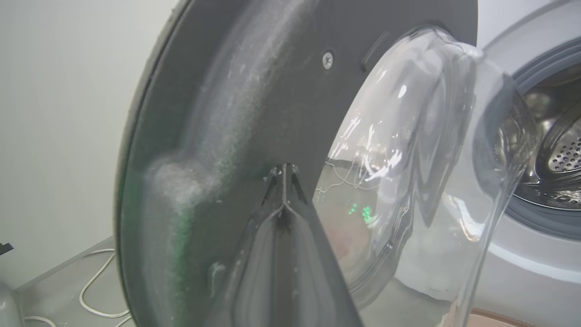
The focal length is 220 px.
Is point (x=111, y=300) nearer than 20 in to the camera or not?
no
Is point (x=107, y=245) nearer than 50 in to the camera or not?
yes
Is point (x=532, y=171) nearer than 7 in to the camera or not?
no
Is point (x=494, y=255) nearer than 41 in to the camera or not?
yes
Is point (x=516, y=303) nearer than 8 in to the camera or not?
no
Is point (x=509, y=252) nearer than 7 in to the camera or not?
no
